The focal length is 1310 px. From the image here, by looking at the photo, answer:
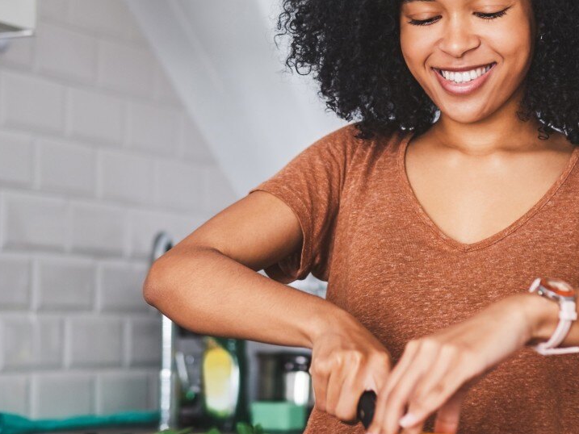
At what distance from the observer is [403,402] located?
1.01 m

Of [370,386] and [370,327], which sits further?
[370,327]

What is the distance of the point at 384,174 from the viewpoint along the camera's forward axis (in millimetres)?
1573

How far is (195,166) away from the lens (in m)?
2.94

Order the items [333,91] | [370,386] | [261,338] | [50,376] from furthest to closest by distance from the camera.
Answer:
1. [50,376]
2. [333,91]
3. [261,338]
4. [370,386]

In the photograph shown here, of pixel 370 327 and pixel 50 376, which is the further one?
pixel 50 376

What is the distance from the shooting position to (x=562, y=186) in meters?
1.49

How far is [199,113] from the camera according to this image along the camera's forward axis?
2.94 metres

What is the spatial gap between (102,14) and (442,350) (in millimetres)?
1802

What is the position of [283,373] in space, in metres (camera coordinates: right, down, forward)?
(-0.01, 0.32, 2.69)

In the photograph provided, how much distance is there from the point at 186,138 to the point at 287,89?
261 millimetres

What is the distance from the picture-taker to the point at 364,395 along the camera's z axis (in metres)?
1.12

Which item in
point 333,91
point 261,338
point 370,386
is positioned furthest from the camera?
point 333,91

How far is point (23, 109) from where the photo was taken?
2.43 m

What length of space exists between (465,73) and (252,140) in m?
1.55

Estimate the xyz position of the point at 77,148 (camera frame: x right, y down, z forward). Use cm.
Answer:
(-42, -13, 257)

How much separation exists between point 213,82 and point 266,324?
64.2 inches

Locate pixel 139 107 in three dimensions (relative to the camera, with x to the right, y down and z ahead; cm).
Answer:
(-32, -23, 276)

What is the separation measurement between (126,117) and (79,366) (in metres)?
0.52

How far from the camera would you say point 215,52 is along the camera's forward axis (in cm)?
283

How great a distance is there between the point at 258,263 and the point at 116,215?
1.20 metres

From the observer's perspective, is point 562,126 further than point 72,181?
No

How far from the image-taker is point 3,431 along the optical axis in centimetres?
228
